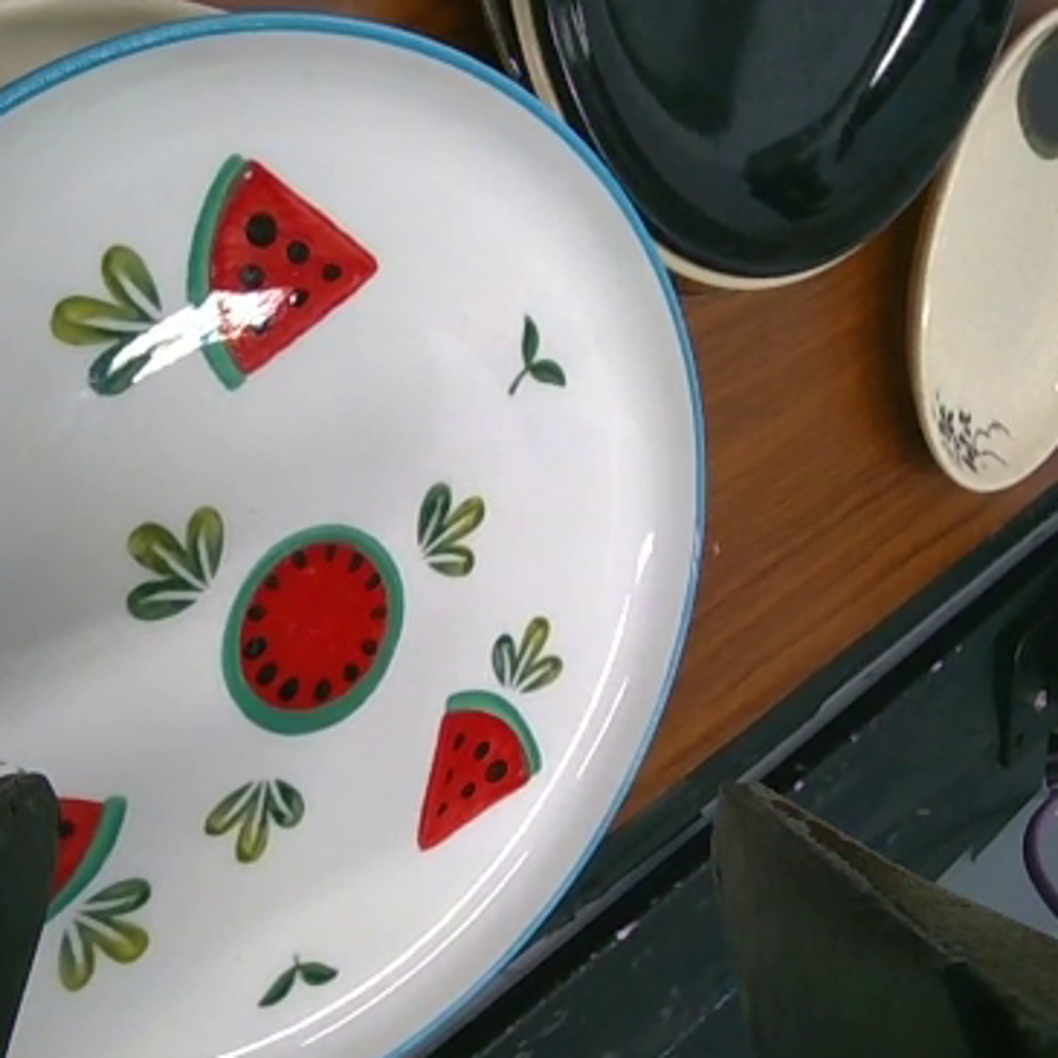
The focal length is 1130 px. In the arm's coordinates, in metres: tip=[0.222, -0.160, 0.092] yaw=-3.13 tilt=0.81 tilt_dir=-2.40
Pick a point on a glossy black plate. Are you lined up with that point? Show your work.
Glossy black plate: pixel (769, 68)
Going straight down, the gripper lands at: (162, 655)
Error right in the picture ≈ 0.148 m
Error up in the picture ≈ 0.103 m
Picture right, in the arm's axes = (cos(yaw), sin(yaw)) = (cos(-3.13), sin(-3.13)) = (-1.000, -0.012)
Picture up, in the arm's axes = (-sin(yaw), cos(yaw)) = (0.012, -1.000)
Move = error right × picture right + error up × picture up = 0.148 × (-1.000, -0.012) + 0.103 × (0.012, -1.000) = (-0.147, -0.105) m
Goal = tip + move = (0.222, -0.160) + (-0.147, -0.105) = (0.075, -0.265) m
Distance to move = √((-0.147)² + (-0.105)²) = 0.181 m
Lined up (within 0.02 m)? 0.181 ≥ 0.02, so no
